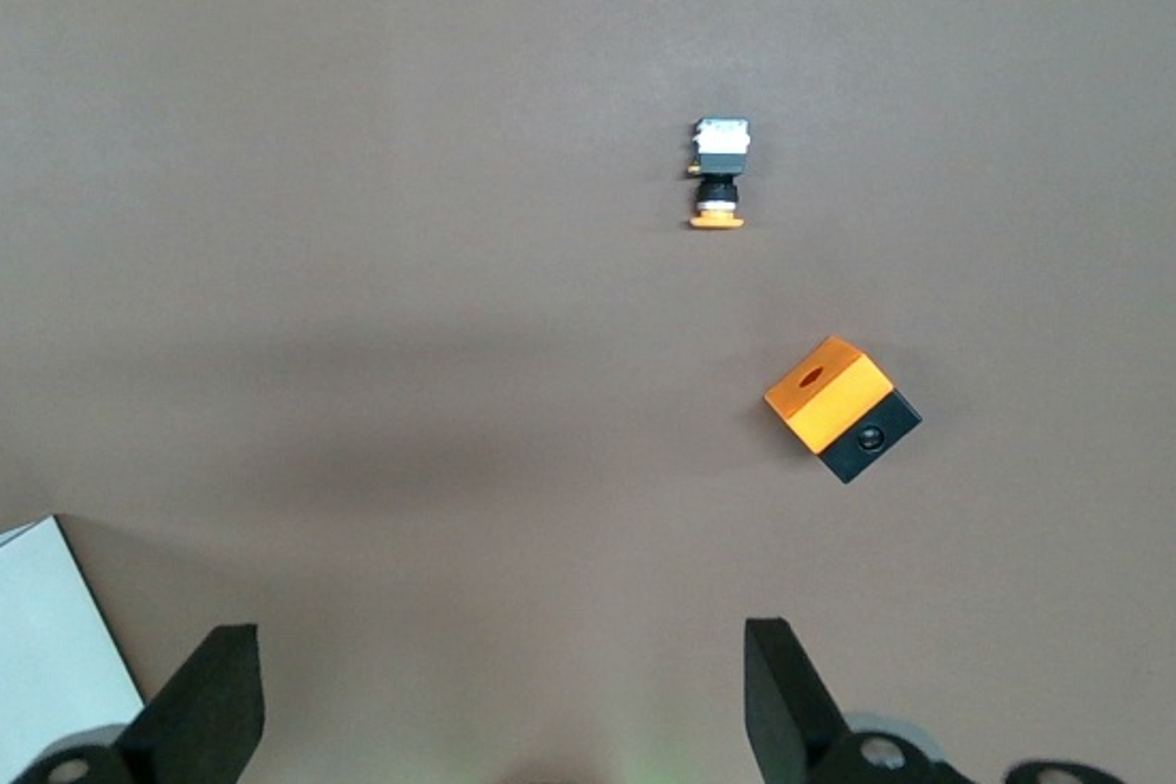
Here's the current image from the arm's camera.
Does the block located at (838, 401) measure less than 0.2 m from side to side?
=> yes
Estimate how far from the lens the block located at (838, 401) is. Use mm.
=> approximately 567 mm
